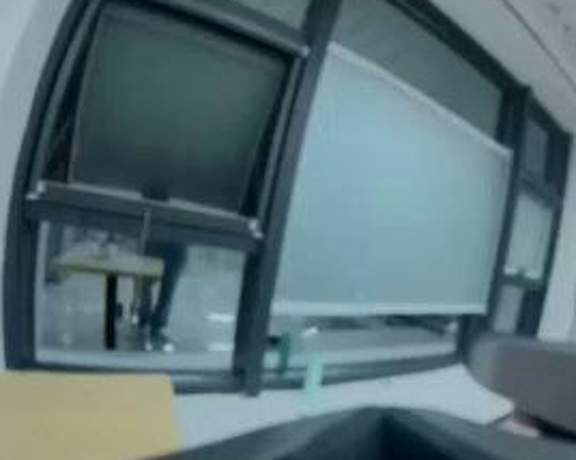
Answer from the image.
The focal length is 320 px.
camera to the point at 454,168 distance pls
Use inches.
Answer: 72.8 inches
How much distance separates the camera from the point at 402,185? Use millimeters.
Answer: 1702 millimeters
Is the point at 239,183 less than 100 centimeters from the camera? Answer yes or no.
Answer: No
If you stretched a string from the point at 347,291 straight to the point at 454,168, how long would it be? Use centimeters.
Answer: 106.3 centimeters
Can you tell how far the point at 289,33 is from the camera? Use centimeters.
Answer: 129.2 centimeters
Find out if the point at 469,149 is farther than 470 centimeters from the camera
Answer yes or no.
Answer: No
